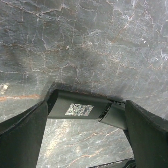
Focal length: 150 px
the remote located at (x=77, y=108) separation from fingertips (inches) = 2
